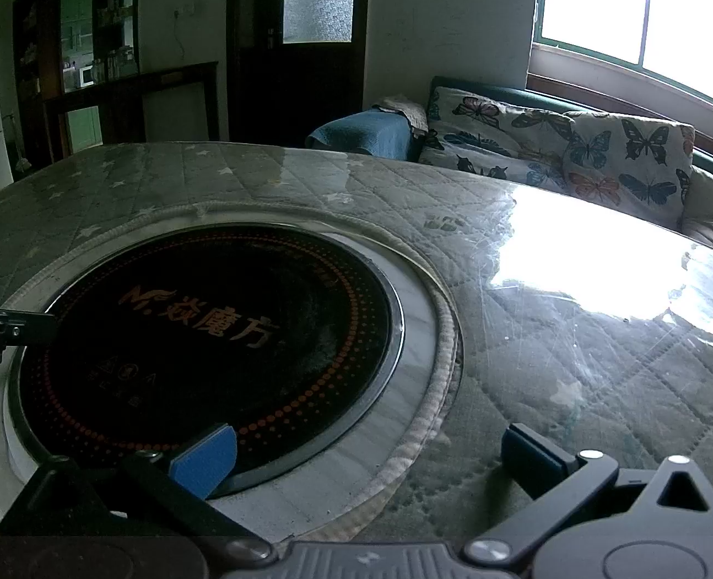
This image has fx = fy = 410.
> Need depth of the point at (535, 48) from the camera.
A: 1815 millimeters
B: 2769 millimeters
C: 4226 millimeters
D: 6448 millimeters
A
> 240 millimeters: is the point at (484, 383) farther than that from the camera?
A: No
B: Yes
A
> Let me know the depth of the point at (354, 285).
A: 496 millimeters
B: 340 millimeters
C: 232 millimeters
C
